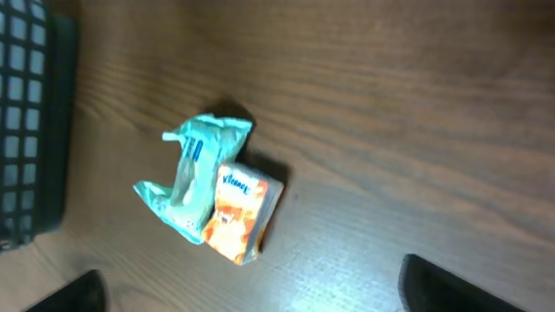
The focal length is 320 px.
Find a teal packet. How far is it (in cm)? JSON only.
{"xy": [211, 136], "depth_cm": 26.8}
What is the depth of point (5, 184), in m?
0.40
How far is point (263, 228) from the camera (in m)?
0.27
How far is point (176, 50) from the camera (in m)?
0.33
